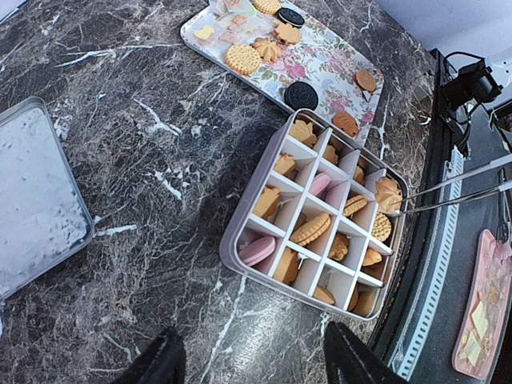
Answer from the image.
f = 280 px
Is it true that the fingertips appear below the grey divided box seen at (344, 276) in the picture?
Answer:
Yes.
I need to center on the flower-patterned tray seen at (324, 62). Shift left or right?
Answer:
I'm going with right.
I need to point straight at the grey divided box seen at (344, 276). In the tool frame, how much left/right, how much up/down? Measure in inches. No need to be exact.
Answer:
Aligning the claw with the grey divided box seen at (344, 276) in gripper coordinates takes 4 in right and 4 in down.
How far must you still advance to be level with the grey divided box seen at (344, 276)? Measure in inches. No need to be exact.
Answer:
Something like 6 in.
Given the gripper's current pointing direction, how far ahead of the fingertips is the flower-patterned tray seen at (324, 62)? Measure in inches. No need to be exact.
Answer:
15 in in the pointing direction.
